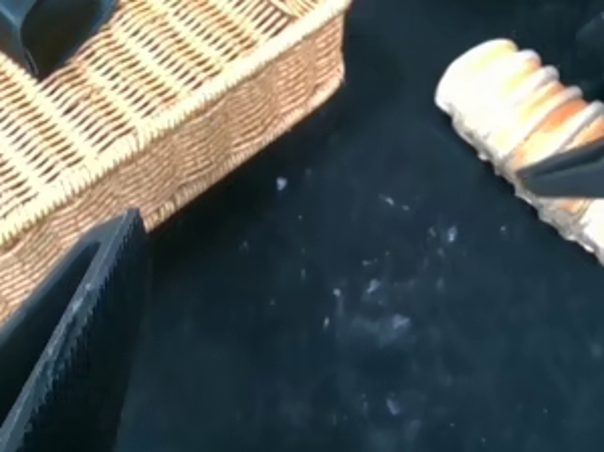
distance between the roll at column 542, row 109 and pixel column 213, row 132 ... 162 mm.
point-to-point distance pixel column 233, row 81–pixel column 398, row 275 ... 120 mm.
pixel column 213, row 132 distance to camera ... 309 mm.
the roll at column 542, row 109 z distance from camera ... 321 mm.
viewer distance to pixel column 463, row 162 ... 347 mm.
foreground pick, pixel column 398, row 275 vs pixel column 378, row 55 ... Pixel column 398, row 275.
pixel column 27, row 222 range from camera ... 257 mm.
